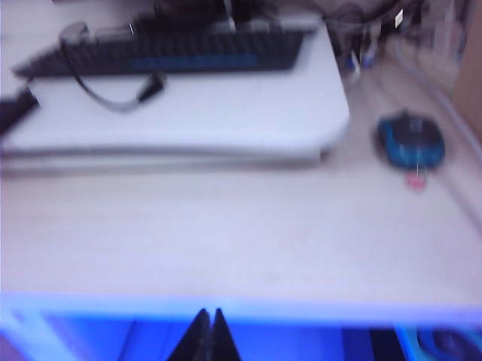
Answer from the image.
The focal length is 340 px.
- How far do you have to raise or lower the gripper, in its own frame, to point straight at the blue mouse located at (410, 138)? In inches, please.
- 2.5 in down
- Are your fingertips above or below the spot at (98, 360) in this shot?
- above
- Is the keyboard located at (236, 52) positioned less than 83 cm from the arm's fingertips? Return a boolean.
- true
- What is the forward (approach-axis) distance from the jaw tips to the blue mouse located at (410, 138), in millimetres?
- 256 mm
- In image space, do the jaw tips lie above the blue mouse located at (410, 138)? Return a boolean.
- false
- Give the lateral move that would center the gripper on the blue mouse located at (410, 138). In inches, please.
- 6.6 in to the right
